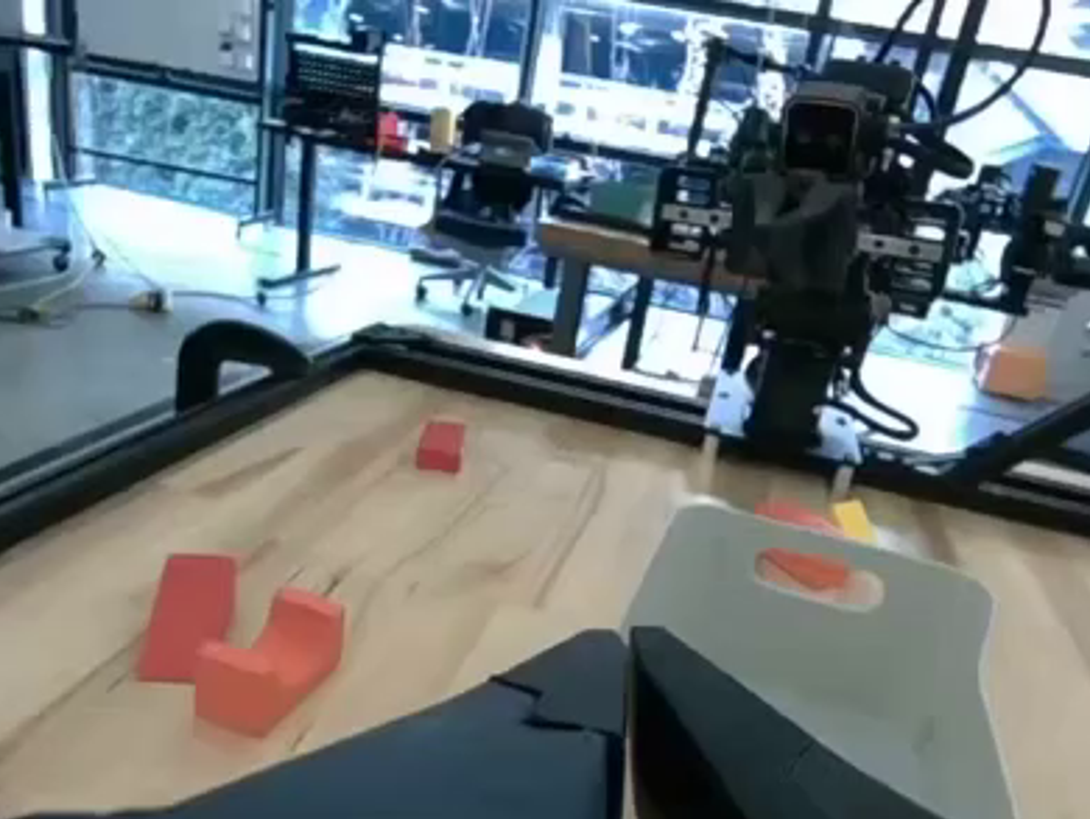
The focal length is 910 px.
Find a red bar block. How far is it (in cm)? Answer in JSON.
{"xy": [255, 683], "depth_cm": 33.7}
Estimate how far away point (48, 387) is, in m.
2.869
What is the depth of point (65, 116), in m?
4.741
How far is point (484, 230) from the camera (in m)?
4.012
